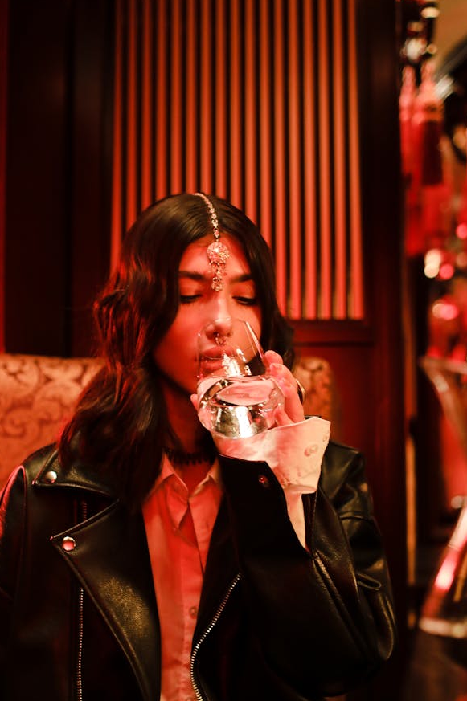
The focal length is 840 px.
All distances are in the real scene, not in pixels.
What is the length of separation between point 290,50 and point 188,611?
186 cm

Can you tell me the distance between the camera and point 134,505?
1490 mm

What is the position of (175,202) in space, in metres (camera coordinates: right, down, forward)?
(-0.12, -0.29, 1.69)

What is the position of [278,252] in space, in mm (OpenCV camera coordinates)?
(141, -307, 2641)

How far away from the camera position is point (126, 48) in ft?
8.89

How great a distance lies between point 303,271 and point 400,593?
1015mm

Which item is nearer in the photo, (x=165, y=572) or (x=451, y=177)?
(x=165, y=572)

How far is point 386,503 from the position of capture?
2369 millimetres

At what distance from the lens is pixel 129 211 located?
2672 mm

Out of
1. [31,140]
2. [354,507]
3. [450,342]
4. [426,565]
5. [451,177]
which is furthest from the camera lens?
[450,342]

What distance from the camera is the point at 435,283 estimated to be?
1088cm

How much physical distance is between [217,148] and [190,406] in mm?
1268

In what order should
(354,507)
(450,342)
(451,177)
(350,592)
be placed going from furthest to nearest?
(450,342)
(451,177)
(354,507)
(350,592)

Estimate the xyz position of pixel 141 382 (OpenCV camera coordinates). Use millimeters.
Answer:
(-178, 62, 1625)

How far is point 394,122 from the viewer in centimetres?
253

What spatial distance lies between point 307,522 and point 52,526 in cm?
47

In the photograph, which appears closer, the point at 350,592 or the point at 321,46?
the point at 350,592

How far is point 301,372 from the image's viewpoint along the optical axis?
2.05 meters

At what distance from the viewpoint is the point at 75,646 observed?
1.42 m

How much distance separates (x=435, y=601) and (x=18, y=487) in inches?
49.0

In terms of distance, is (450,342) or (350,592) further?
(450,342)

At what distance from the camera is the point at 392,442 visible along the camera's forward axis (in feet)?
7.90

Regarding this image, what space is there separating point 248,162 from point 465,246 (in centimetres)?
353
